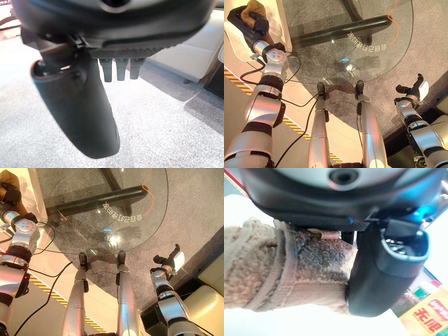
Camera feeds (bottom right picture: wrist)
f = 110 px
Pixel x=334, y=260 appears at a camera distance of 0.079 meters.
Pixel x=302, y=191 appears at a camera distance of 0.046 meters.
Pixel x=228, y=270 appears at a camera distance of 0.052 meters.
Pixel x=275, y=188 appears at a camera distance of 0.046 meters.
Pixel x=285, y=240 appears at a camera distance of 0.064 meters.
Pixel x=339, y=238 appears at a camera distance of 0.095 meters.
